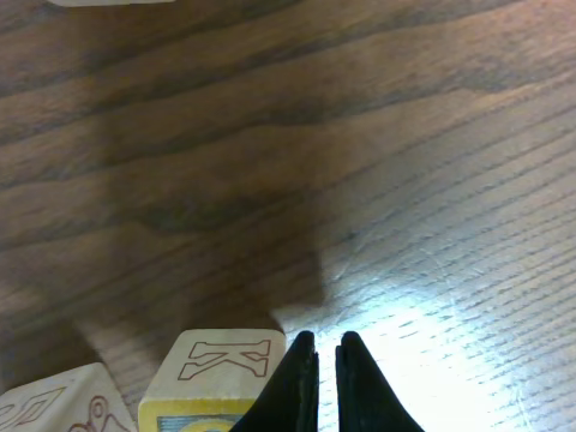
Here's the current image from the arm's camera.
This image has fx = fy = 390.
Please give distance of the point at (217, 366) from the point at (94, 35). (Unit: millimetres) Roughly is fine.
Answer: 85 millimeters
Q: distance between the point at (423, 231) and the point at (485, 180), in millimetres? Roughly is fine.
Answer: 22 millimeters
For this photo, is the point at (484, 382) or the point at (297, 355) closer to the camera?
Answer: The point at (297, 355)
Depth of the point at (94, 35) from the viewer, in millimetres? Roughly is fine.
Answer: 97 millimeters
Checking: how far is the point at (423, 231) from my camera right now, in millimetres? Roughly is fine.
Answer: 105 millimeters
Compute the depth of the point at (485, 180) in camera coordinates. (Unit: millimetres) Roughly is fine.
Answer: 102 millimeters
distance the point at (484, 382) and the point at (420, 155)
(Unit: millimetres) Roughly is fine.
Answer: 73 millimeters
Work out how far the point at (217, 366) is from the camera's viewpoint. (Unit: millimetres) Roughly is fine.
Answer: 95 millimeters
